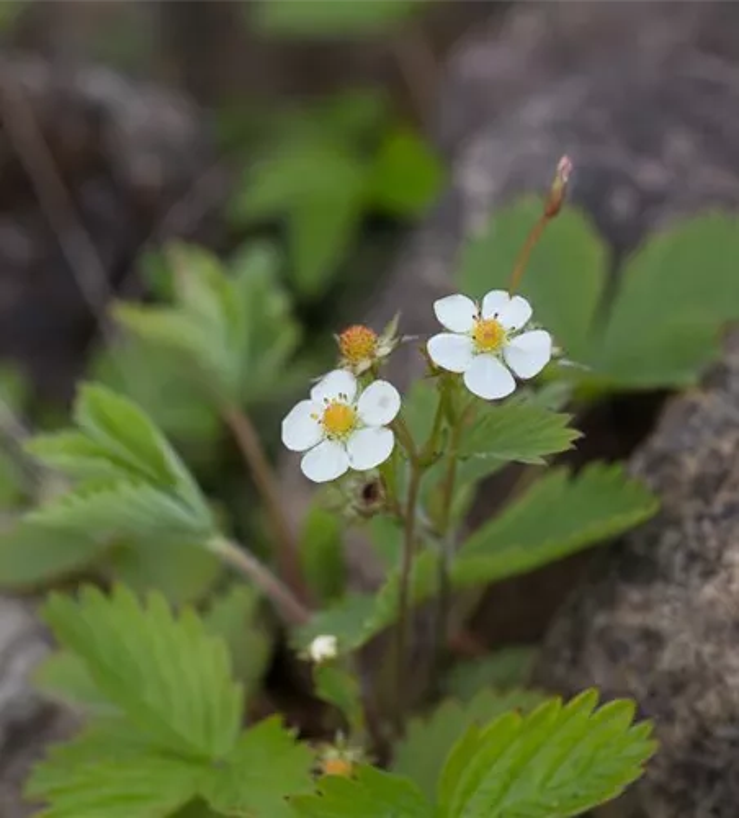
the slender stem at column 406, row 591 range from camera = 10 inches
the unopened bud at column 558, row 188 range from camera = 10 inches
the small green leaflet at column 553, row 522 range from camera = 11 inches
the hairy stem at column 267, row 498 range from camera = 13 inches
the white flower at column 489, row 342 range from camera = 9 inches
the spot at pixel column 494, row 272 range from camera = 12 inches
